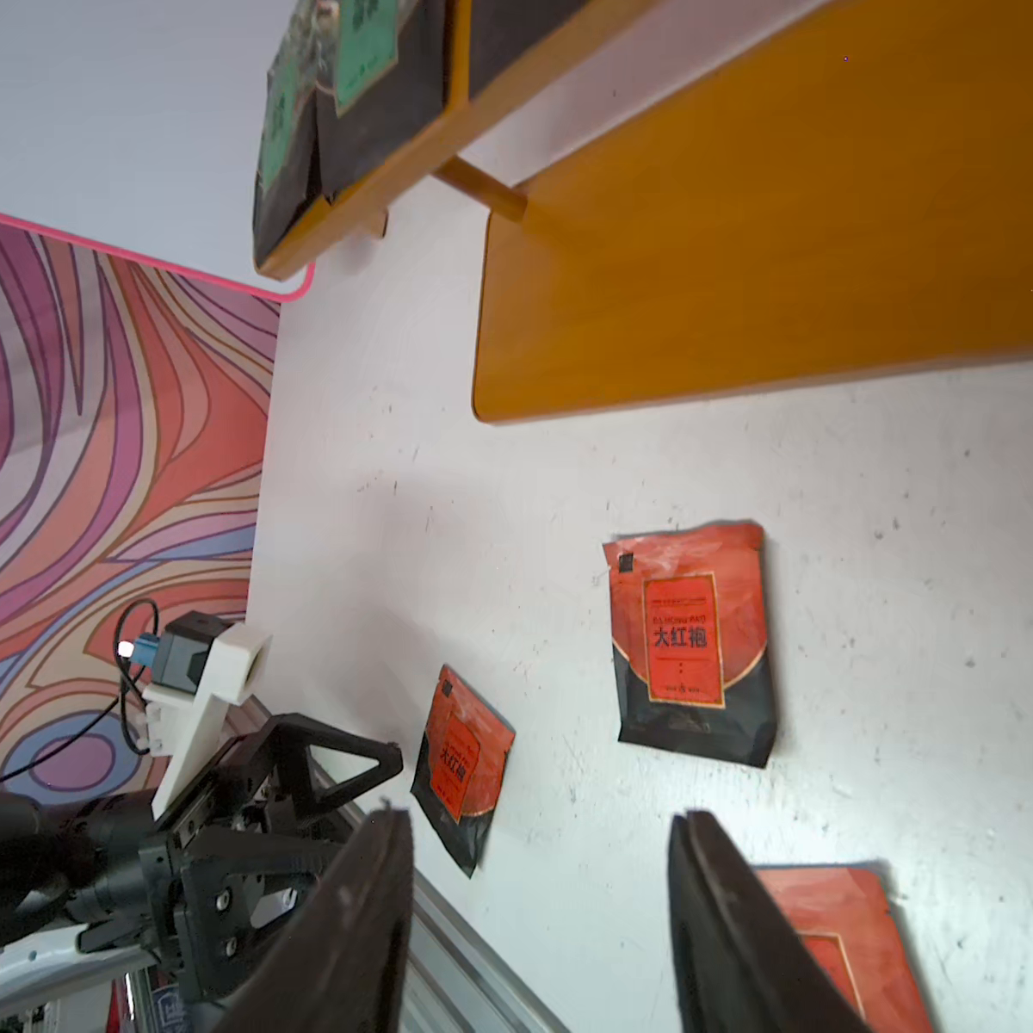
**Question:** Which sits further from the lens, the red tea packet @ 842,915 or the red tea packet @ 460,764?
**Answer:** The red tea packet @ 460,764

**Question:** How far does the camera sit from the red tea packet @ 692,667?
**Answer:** Approx. 243 millimetres

